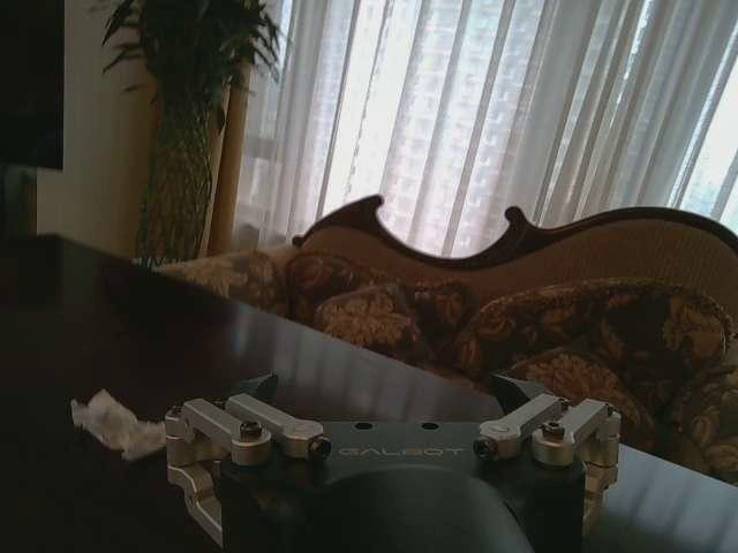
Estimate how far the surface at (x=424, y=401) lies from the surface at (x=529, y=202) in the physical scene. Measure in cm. around 188.6 cm
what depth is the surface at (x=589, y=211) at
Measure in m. around 2.079 m
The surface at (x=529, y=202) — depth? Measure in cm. around 218.3 cm
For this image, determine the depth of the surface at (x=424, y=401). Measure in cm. around 52.3 cm
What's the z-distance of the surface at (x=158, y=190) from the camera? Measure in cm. around 217.2 cm
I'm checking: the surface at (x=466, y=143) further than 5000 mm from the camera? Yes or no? no
